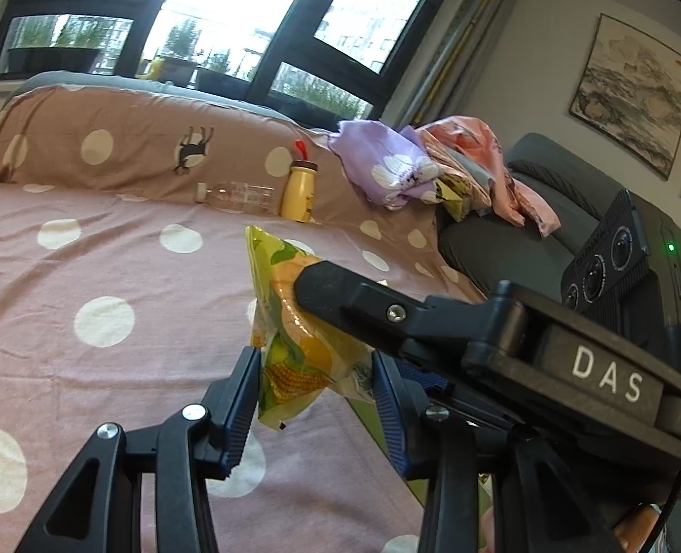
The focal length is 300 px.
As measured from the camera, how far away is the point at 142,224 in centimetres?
38.4

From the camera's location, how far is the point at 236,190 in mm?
587

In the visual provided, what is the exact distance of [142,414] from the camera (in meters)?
0.191

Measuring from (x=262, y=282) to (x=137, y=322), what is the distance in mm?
242

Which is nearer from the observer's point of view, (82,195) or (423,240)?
(82,195)

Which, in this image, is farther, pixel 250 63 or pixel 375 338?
pixel 250 63

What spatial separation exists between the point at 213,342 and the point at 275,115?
612 millimetres

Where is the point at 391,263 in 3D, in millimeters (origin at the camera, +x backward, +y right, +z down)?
(-711, 121, -30)

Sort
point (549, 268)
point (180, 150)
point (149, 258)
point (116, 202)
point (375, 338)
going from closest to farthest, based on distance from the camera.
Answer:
point (375, 338) < point (149, 258) < point (116, 202) < point (180, 150) < point (549, 268)

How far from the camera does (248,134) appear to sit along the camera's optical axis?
58.8 centimetres

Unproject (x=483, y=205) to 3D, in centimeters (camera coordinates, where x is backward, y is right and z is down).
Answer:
(-89.3, 46.8, -23.1)

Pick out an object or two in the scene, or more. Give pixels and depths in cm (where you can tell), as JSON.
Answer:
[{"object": "clear plastic bottle", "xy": [237, 194]}, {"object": "yellow-green snack bag", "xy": [294, 376], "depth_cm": 10.1}, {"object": "brown dotted bolster", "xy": [124, 149], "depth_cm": 43.6}, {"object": "grey seat", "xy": [518, 238], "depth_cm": 87.0}, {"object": "pink polka-dot bedspread", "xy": [74, 263], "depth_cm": 26.2}, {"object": "yellow bottle", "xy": [300, 192], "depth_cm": 65.6}]

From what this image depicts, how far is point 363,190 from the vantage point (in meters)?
0.748

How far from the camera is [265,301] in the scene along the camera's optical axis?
0.108 m

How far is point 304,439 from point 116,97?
0.653 m

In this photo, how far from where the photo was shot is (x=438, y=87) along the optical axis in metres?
1.229

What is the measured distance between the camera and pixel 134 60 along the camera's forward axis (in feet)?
2.344

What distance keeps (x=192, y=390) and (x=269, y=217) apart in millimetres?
438
